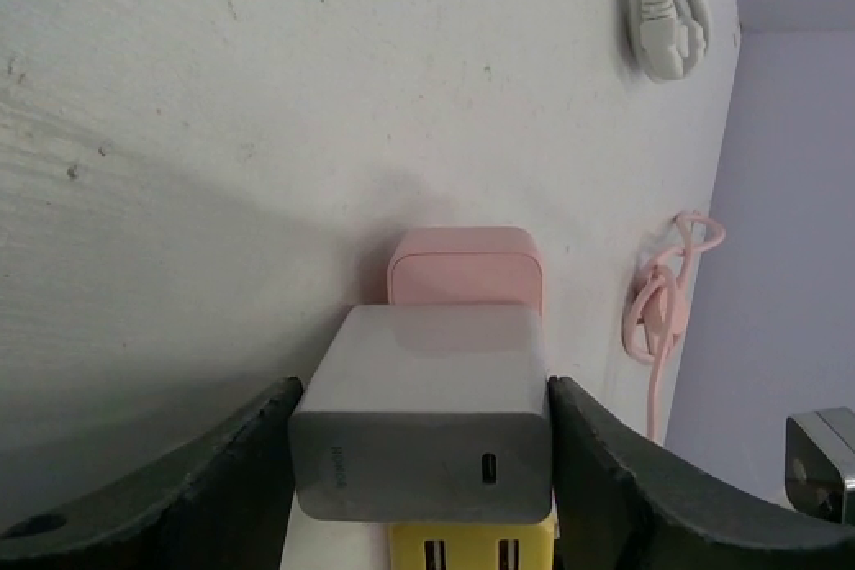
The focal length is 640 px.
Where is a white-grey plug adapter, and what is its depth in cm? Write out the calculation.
Pixel: (421, 423)
Endpoints: (294, 414), (547, 414)
Apparent size = 547 - 294 = 253 px
Real size ≈ 5.1 cm
Distance = focal length * real size / apparent size = 640 * 5.1 / 253 = 12.9 cm
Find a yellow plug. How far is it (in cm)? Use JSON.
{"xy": [436, 556], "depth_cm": 16.8}
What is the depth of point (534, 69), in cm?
27.0
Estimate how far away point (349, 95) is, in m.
0.171
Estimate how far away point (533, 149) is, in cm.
28.1
